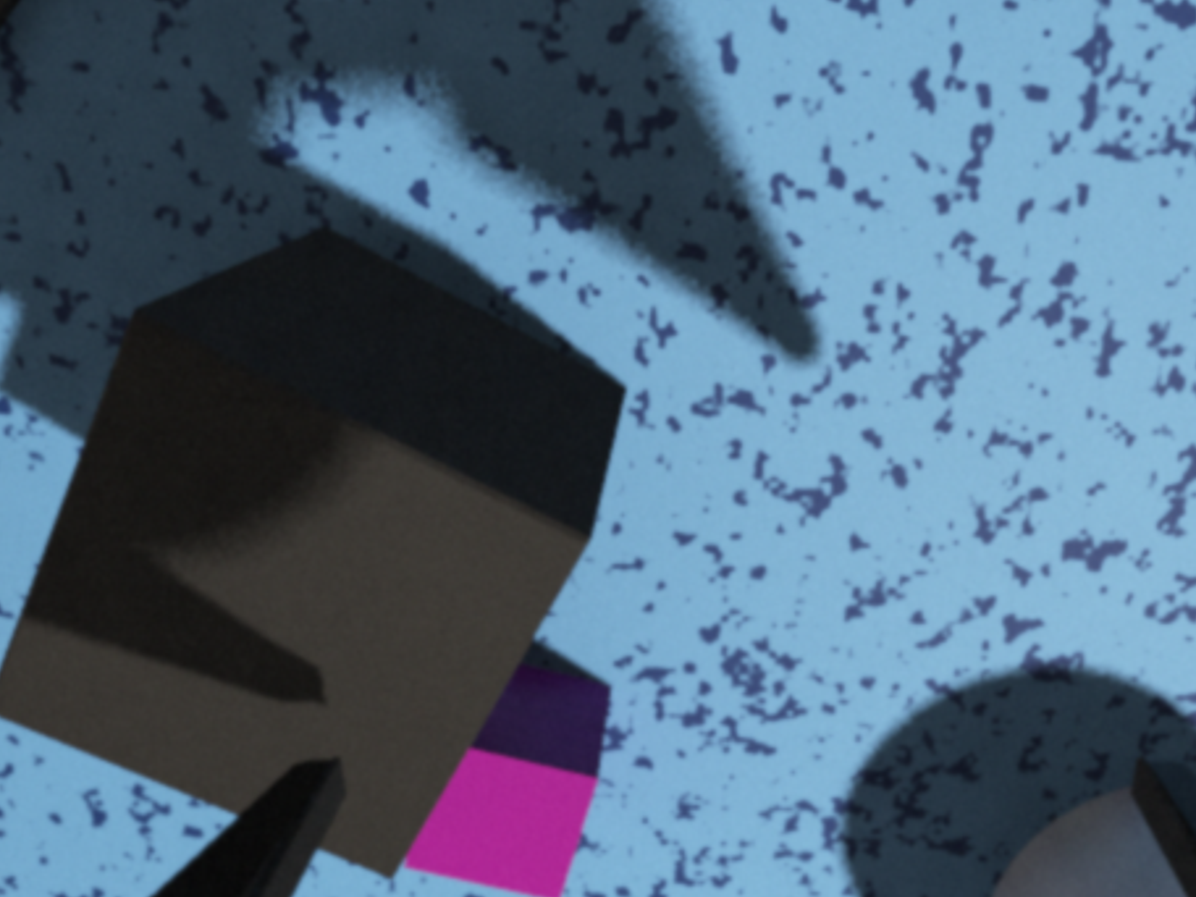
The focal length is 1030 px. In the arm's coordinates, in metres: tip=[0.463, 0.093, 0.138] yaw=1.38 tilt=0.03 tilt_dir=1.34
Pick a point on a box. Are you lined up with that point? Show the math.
Box: pixel (310, 538)
Going straight down, the gripper lands at: (724, 511)
Gap right in the image ≈ -0.055 m
Gap up in the image ≈ 0.027 m (as if seen from straight overhead; perspective puts the point's pixel below the landing spot)
Image right, in the arm's axes = (cos(yaw), sin(yaw)) = (cos(1.38), sin(1.38)) = (0.190, 0.982)
Image up, in the arm's axes = (-sin(yaw), cos(yaw)) = (-0.982, 0.190)
Move = gap right · image right + gap up · image up = -0.055 · (0.190, 0.982) + 0.027 · (-0.982, 0.190) = (-0.037, -0.049) m
Target = tip + move = (0.463, 0.093) + (-0.037, -0.049) = (0.426, 0.044) m
Length of the move = √((-0.037)² + (-0.049)²) = 0.061 m
Lined up (within 0.02 m)? 0.061 ≥ 0.02, so no
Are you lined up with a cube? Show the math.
Cube: pixel (520, 788)
Going straight down, the gripper lands at: (724, 511)
Gap right in the image ≈ -0.040 m
Gap up in the image ≈ -0.042 m
Image right, in the arm's axes = (cos(yaw), sin(yaw)) = (cos(1.38), sin(1.38)) = (0.190, 0.982)
Image up, in the arm's axes = (-sin(yaw), cos(yaw)) = (-0.982, 0.190)
Move = gap right · image right + gap up · image up = -0.040 · (0.190, 0.982) + (-0.042) · (-0.982, 0.190) = (0.034, -0.047) m
Target = tip + move = (0.463, 0.093) + (0.034, -0.047) = (0.497, 0.046) m
Length of the move = √(0.034² + (-0.047)²) = 0.058 m
Lined up (within 0.02 m)? 0.058 ≥ 0.02, so no
